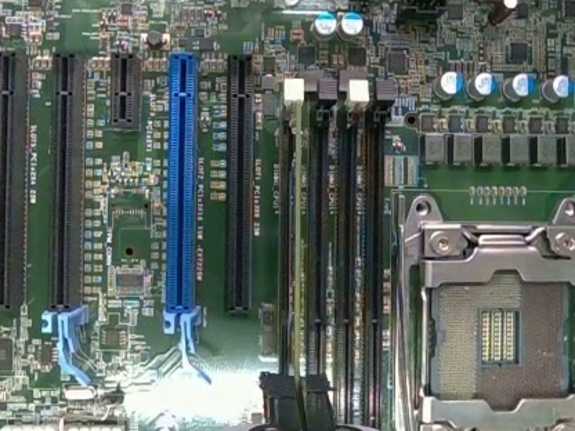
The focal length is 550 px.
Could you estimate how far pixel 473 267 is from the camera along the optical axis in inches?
7.82

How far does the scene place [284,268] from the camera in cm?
20.0

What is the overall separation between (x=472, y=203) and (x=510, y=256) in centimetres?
2.3

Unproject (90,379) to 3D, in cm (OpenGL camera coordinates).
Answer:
(-7.2, -5.9, -19.8)

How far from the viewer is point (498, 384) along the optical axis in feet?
0.670

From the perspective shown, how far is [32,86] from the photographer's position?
193mm

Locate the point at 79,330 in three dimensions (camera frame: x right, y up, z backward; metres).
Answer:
(-0.076, -0.042, -0.197)

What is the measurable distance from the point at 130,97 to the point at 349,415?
0.139m

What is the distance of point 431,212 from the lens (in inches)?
8.00

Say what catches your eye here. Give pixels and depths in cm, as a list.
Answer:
- motherboard [133, 404]: 19.9 cm
- bare processor socket [496, 336]: 20.4 cm

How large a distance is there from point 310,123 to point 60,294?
10.9 centimetres

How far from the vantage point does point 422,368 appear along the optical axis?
0.662 feet

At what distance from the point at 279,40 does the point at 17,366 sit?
0.502 feet

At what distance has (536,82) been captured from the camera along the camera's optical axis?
0.672 ft

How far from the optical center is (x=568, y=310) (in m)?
0.206
